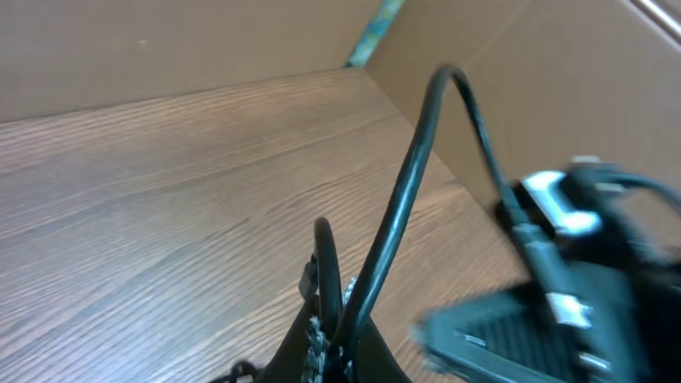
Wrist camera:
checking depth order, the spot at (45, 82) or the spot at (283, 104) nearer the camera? The spot at (45, 82), it seems.
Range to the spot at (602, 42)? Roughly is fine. 55 centimetres, roughly.
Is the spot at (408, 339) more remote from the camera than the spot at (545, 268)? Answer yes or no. yes
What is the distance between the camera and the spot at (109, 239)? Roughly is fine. I'd say 42 centimetres.
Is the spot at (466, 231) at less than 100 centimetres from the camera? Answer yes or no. yes
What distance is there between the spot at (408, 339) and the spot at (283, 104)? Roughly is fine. Close to 48 centimetres.
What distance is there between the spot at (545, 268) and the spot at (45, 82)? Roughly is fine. It comes to 57 centimetres.
